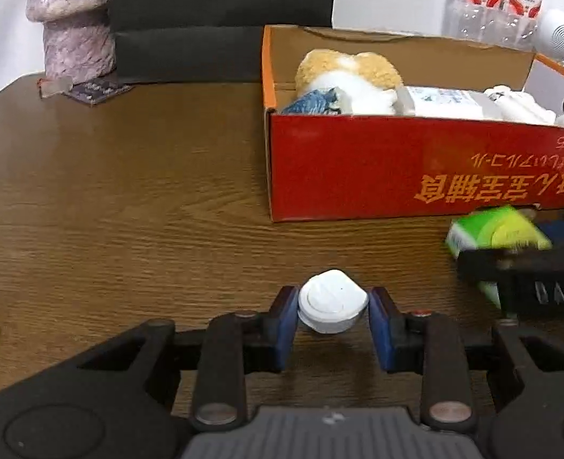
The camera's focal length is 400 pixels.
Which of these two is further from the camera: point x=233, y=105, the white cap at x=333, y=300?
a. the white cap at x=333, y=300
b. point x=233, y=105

b

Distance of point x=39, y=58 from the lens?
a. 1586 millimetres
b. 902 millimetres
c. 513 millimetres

c

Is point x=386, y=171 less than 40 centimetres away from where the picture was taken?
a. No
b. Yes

b

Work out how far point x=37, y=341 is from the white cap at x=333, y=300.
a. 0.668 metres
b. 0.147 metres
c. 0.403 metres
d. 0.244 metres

b

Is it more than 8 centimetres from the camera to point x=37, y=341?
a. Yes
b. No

a

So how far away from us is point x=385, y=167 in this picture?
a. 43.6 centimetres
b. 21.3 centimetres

b

